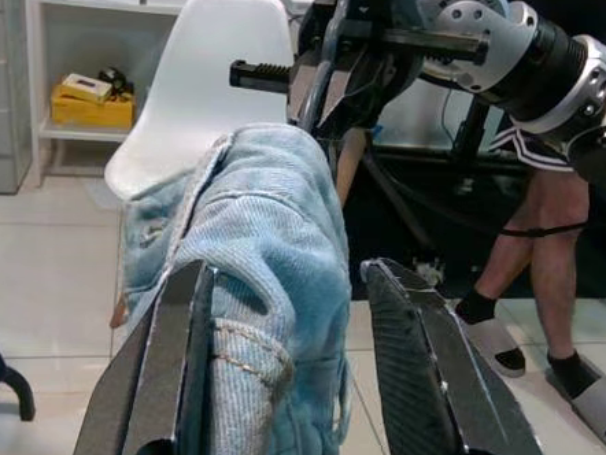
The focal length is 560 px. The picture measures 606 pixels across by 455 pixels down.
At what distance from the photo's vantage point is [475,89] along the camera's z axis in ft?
1.153

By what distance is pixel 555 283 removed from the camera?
52.85 inches

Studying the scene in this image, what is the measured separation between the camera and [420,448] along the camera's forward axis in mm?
79

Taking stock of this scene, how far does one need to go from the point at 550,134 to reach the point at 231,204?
11.76 inches

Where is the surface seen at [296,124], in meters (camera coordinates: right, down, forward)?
(-0.003, -0.039, 0.207)

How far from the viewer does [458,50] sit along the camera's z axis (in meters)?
0.225

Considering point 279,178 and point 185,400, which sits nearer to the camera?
point 185,400

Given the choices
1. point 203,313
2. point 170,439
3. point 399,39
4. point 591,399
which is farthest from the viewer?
point 591,399

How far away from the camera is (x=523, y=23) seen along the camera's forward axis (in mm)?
320

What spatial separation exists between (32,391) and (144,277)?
945mm

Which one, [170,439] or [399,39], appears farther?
[399,39]

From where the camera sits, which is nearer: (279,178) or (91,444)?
(91,444)

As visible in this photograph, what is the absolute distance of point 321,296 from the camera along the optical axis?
0.136 m

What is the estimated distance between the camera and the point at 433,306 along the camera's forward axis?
8.9cm

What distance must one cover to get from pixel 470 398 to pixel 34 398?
1.131 meters

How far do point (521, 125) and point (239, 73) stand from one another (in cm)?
20.0

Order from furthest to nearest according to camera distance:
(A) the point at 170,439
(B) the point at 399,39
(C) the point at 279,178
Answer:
1. (B) the point at 399,39
2. (C) the point at 279,178
3. (A) the point at 170,439

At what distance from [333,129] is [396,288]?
127 mm

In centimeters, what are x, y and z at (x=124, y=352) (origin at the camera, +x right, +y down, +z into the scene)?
(-2.6, 1.8, 7.8)

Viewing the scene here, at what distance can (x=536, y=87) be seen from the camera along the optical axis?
1.103 ft

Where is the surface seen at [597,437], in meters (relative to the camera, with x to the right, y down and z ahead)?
(0.638, 0.458, 1.292)

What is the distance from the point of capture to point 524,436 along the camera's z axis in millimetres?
71
